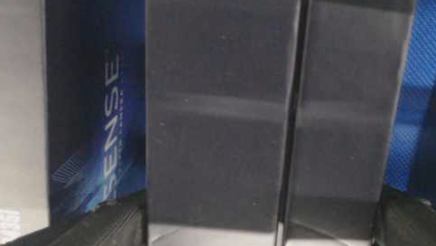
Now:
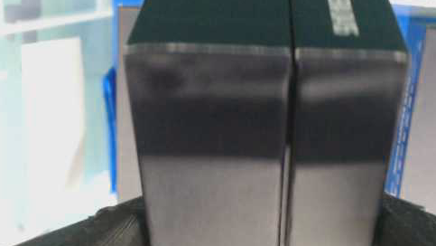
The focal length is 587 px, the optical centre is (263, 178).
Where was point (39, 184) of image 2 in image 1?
out of view
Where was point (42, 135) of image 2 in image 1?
out of view
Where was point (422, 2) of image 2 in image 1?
out of view
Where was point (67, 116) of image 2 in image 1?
out of view
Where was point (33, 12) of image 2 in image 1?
out of view
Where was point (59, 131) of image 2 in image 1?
out of view
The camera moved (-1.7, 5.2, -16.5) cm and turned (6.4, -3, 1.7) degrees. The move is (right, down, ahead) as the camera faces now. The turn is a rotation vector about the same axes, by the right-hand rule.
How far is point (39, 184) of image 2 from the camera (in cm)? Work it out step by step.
Match in image 1: out of view, so can't triangulate
Depth: about 32.5 cm
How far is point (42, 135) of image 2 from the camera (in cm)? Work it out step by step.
Match in image 1: out of view, so can't triangulate
Depth: about 32.3 cm
